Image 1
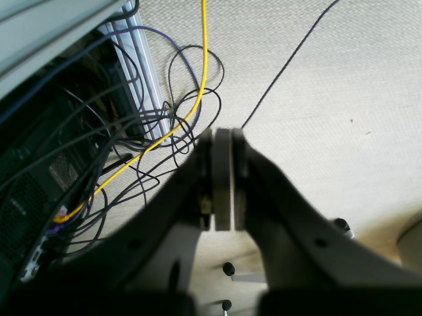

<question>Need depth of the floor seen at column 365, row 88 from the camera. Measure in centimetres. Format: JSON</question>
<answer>{"answer_cm": 54.8}</answer>
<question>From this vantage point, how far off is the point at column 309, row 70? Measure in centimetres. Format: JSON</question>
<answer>{"answer_cm": 52.1}</answer>
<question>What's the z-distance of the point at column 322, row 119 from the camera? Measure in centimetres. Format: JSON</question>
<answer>{"answer_cm": 59.9}</answer>
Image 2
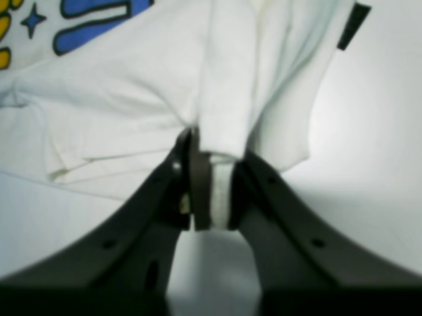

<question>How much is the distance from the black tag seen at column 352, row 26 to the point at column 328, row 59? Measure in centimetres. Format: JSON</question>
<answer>{"answer_cm": 2.1}</answer>
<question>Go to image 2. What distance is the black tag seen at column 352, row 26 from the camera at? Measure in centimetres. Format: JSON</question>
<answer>{"answer_cm": 11.7}</answer>
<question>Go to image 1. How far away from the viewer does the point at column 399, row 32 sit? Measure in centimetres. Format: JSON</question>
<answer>{"answer_cm": 47.4}</answer>
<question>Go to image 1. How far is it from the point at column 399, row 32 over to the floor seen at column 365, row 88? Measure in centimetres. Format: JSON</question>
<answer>{"answer_cm": 12.6}</answer>
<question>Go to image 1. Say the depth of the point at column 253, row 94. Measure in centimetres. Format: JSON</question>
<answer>{"answer_cm": 55.8}</answer>
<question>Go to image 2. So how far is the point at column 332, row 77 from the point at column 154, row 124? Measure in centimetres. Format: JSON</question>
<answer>{"answer_cm": 10.0}</answer>
